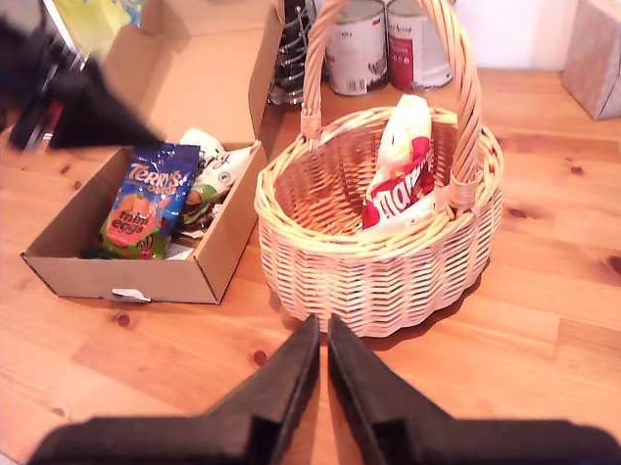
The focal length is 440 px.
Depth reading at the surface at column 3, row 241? 59.5 cm
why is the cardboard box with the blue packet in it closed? it isn't closed, its lid is open and you can see the packets inside.
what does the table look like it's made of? it looks like wood, with a visible grain and dark knots.
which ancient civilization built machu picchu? the inca
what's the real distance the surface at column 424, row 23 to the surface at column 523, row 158 24.5 cm
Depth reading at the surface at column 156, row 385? 38.9 cm
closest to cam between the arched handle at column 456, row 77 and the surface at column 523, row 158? the arched handle at column 456, row 77
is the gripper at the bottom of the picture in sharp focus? no, the dark gripper at the bottom looks blurry.
